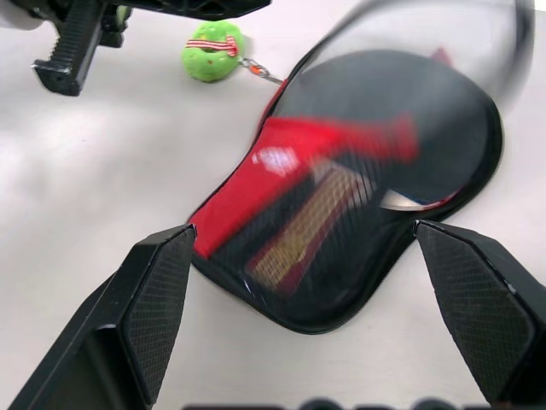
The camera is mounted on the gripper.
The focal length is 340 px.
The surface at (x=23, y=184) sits 25.9 centimetres from the camera.
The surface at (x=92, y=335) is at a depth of 5.7 centimetres.
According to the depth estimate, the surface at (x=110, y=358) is 5.9 centimetres from the camera.
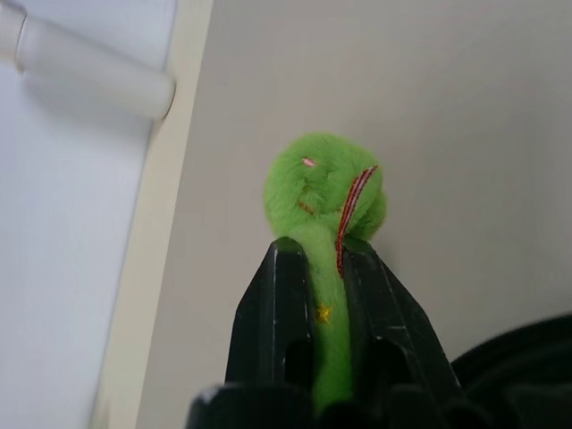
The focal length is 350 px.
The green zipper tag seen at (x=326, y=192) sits 9.8 centimetres from the camera.
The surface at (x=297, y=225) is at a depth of 9.4 centimetres.
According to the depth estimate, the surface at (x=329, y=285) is 7.3 centimetres from the camera.
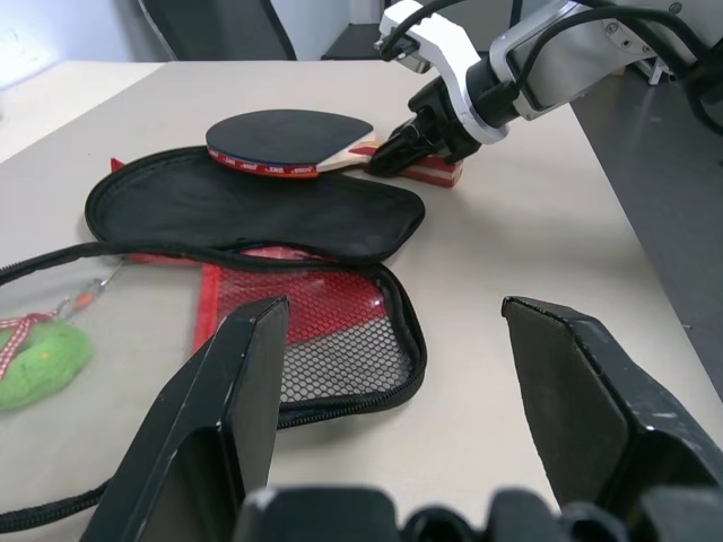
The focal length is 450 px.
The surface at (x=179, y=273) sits 29.9 centimetres from the camera.
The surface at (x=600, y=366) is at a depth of 6.7 centimetres.
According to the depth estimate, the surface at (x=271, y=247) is 30.2 centimetres from the camera.
